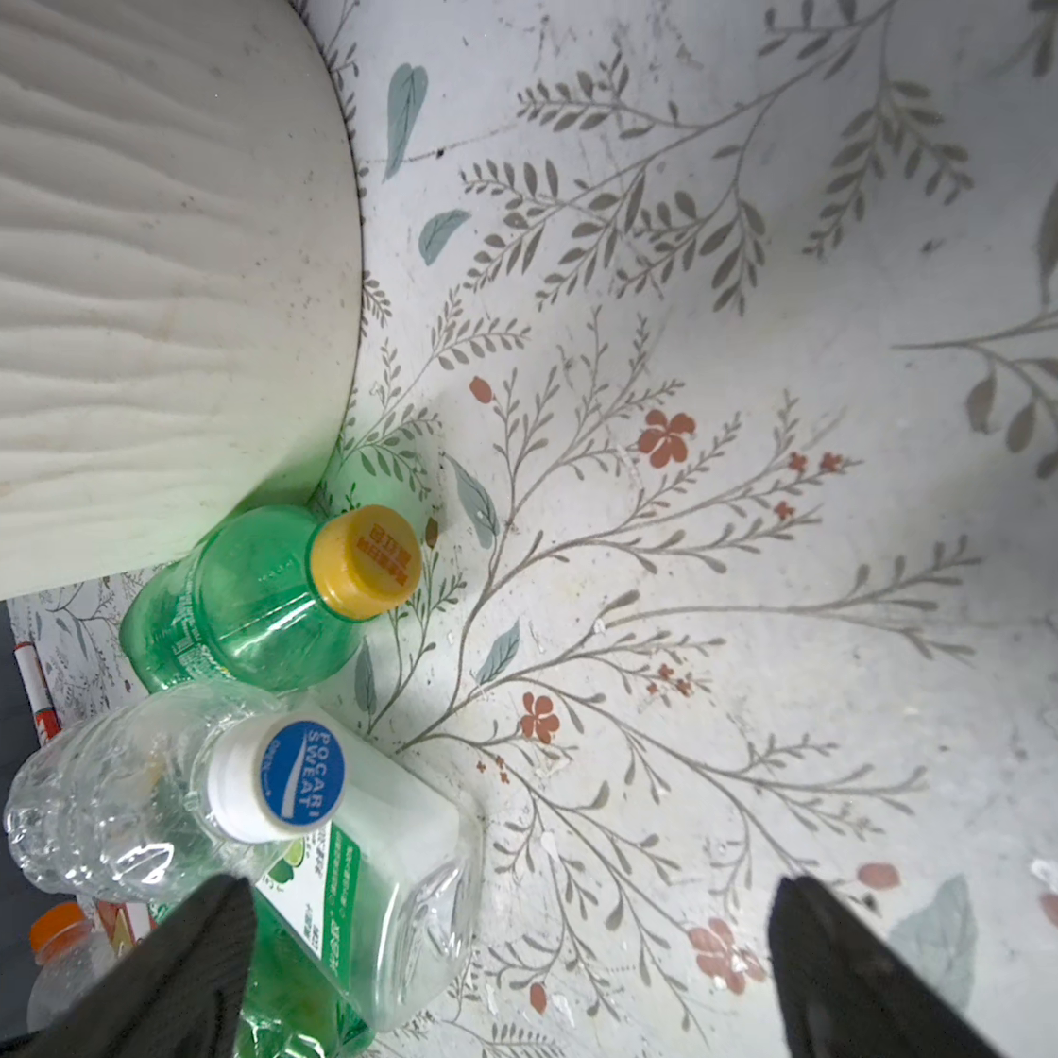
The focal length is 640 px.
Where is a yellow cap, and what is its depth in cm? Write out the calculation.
Pixel: (366, 548)
Edges: (314, 580), (418, 545)
Span in the image = √((418 - 314)² + (580 - 545)²) = 110 px
Real span ≈ 3.2 cm
Distance = focal length × real span / span in the image = 640 × 3.2 / 110 = 18.6 cm
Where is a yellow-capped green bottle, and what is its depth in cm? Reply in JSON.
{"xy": [258, 611], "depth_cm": 20.4}
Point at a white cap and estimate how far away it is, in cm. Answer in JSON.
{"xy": [277, 757], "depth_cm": 16.2}
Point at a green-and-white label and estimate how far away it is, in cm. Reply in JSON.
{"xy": [309, 886], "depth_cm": 22.5}
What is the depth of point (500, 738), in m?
0.211
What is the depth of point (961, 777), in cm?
12.5
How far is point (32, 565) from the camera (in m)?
0.197
